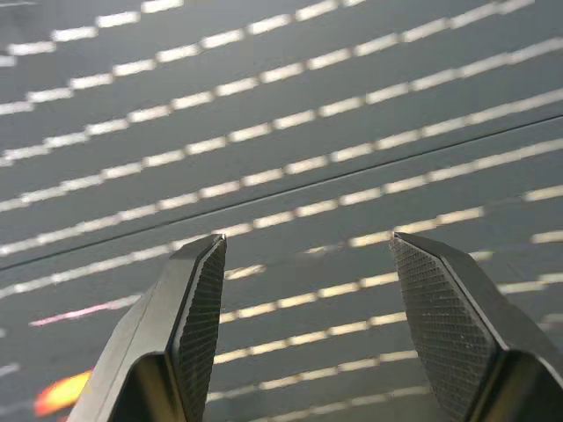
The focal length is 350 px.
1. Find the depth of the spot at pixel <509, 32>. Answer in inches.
Approximately 6.8 inches.
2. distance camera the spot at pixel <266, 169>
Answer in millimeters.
Roughly 189 millimeters from the viewpoint.
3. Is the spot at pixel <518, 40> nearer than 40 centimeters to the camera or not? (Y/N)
Y
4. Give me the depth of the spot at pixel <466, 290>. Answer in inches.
Somewhere near 2.7 inches.
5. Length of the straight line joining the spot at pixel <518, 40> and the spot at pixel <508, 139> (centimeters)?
I'd say 4.9 centimeters.
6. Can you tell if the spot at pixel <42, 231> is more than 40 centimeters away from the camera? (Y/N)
N
